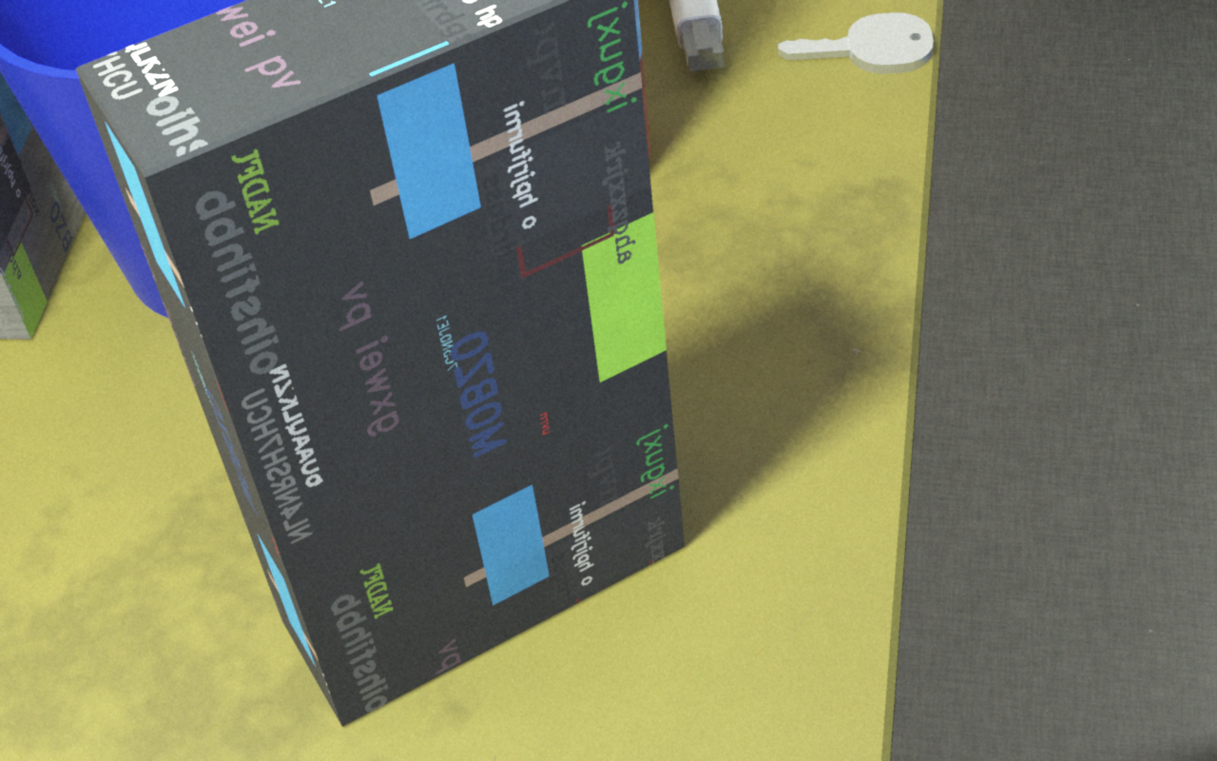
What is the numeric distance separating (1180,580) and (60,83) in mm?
1062

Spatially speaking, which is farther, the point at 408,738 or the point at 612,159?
the point at 408,738

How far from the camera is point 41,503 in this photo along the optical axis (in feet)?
1.656

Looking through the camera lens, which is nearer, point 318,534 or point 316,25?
point 316,25

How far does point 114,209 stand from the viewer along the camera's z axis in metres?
0.509

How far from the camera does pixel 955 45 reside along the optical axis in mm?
1786

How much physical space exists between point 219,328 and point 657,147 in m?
0.260

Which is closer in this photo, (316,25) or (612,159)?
(316,25)

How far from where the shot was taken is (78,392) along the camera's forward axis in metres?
0.532

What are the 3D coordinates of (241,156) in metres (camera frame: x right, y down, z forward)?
(-0.065, -0.039, 0.325)

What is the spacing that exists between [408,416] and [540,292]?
0.038 metres

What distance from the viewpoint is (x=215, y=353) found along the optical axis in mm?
351

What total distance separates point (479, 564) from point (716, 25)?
0.244 metres

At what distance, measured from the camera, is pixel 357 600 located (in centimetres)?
41.9

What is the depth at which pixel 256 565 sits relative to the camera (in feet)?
1.587

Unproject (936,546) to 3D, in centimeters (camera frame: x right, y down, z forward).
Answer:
(24.6, 12.4, 138.5)

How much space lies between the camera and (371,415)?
15.11 inches
